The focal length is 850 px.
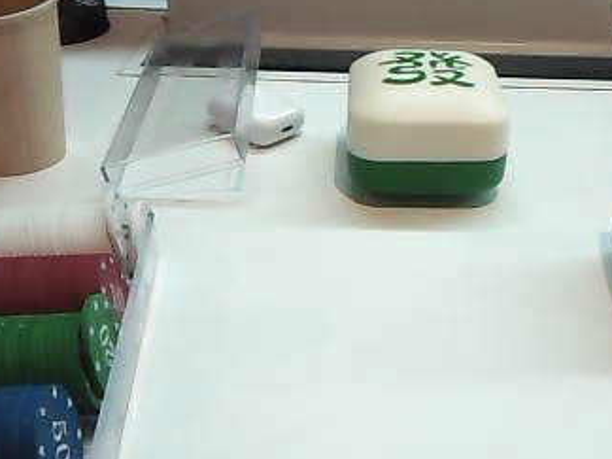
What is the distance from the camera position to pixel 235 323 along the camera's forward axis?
378mm

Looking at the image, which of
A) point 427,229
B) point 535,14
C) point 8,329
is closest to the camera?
point 8,329

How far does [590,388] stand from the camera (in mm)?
334

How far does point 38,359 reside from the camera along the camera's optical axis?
0.30 meters

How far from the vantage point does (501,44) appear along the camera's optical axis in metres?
0.69

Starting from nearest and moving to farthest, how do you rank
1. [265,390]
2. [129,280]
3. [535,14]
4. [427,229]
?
1. [265,390]
2. [129,280]
3. [427,229]
4. [535,14]

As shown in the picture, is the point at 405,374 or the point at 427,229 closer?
the point at 405,374

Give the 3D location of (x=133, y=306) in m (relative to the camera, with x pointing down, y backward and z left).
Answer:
(0.032, -0.367, 0.072)

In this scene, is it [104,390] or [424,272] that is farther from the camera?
[424,272]

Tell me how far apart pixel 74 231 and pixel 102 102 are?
0.24m

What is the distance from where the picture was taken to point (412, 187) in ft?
1.48

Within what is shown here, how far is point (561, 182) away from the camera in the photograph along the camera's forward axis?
482 millimetres

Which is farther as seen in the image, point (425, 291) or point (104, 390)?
point (425, 291)

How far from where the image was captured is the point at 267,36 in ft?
2.33

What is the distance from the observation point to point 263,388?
0.34 meters

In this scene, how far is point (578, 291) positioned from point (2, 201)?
307mm

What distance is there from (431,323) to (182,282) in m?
0.12

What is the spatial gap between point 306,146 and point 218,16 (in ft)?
0.77

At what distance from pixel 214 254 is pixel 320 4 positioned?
0.34 m

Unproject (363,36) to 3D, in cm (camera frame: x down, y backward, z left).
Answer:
(-16.0, -70.5, -4.8)

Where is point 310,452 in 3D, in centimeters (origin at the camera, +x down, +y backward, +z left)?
(8.0, -31.2, -0.2)

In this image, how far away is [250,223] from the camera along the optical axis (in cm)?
45.1

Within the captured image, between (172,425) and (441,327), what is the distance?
12.0 centimetres
